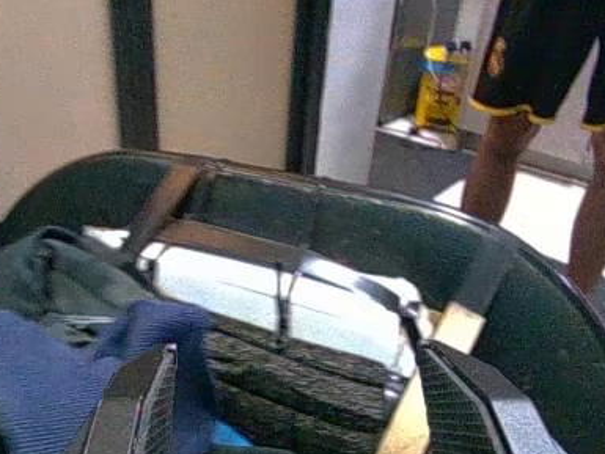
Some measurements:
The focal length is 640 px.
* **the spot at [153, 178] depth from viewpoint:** 38.9 centimeters
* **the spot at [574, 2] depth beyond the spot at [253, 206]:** 61.9 centimeters
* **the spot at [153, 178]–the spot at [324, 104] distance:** 68.1 centimeters
